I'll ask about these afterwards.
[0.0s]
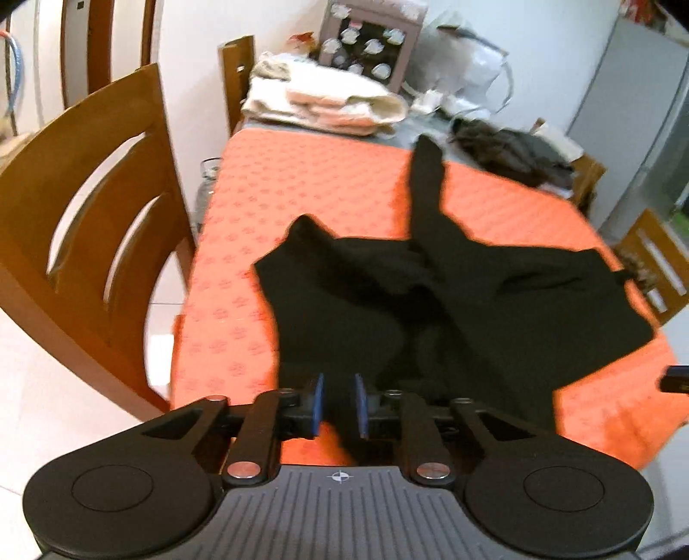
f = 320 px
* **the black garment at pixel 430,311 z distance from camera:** 25.4 cm
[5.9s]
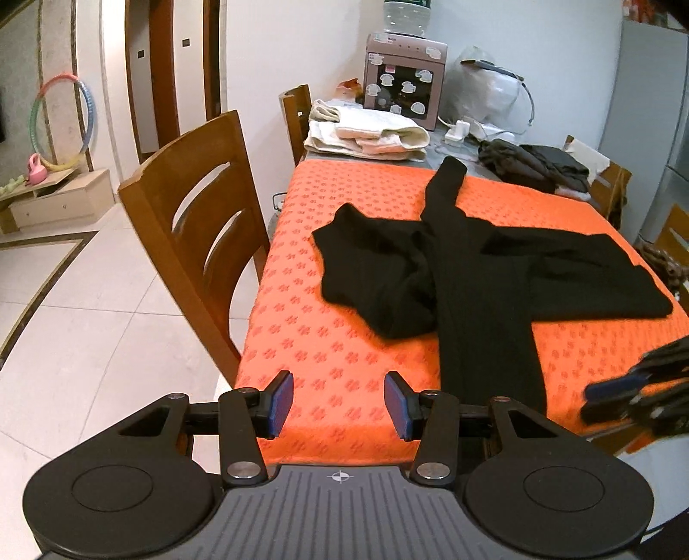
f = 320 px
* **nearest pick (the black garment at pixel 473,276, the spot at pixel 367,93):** the black garment at pixel 473,276
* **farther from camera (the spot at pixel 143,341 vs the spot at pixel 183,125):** the spot at pixel 183,125
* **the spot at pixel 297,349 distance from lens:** 28.7 cm
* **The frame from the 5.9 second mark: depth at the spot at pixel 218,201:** 58.6 cm
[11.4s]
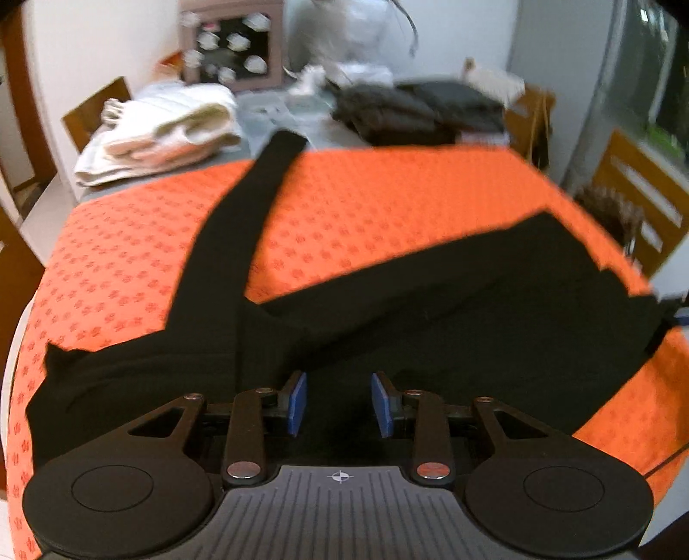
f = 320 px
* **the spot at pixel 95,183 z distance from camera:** 36.8 cm
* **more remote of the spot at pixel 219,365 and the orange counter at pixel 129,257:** the orange counter at pixel 129,257
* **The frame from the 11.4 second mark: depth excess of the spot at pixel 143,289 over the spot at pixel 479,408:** 18.1 cm
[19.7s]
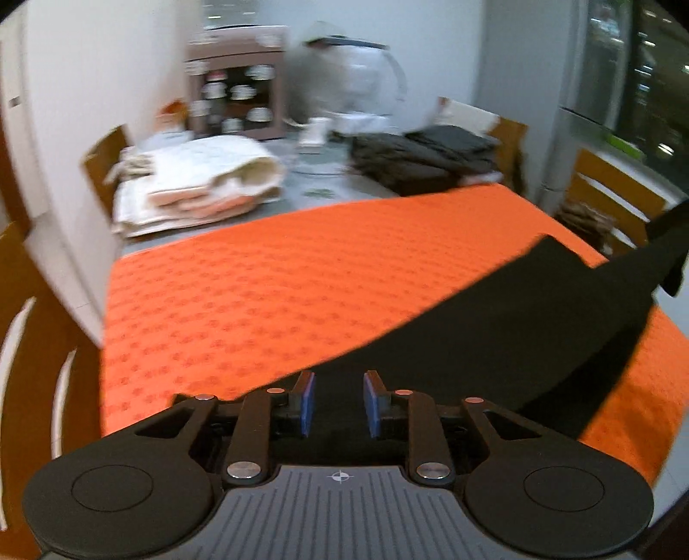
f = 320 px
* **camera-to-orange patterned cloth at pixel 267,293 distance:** 35.8 cm
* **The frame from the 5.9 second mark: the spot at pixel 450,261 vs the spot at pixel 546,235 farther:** the spot at pixel 546,235
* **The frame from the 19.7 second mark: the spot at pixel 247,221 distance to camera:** 47.9 cm
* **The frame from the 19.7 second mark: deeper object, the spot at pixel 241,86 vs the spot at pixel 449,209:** the spot at pixel 241,86
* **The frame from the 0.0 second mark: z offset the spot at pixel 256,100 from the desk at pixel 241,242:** 16.6 cm
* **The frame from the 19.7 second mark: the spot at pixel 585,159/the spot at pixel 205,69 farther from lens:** the spot at pixel 585,159
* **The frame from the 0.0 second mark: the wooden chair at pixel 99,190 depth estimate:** 30.6 cm
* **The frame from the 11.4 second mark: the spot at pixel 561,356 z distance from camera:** 23.4 cm
